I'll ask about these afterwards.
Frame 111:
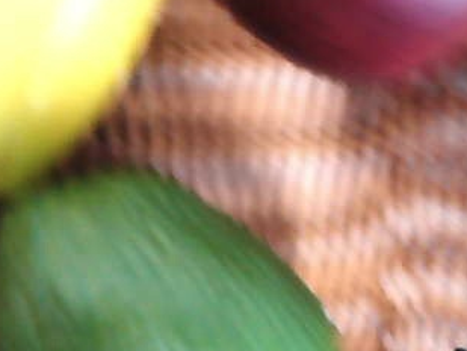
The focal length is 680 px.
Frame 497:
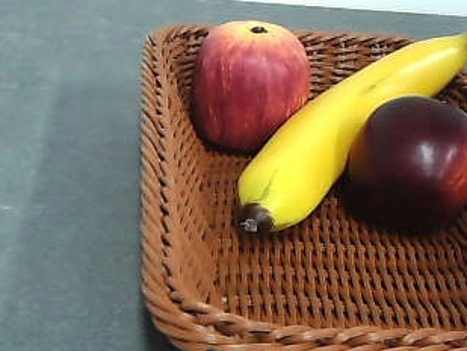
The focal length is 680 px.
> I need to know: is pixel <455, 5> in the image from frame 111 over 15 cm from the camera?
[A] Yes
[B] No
B
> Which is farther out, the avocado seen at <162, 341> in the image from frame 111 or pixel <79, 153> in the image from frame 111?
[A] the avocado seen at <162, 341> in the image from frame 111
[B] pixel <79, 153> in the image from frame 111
B
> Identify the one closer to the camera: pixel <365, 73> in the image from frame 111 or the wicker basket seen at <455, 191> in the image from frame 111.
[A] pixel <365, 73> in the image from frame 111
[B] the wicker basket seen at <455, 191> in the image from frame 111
A
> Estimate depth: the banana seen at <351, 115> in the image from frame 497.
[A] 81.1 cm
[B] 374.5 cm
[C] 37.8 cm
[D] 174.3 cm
C
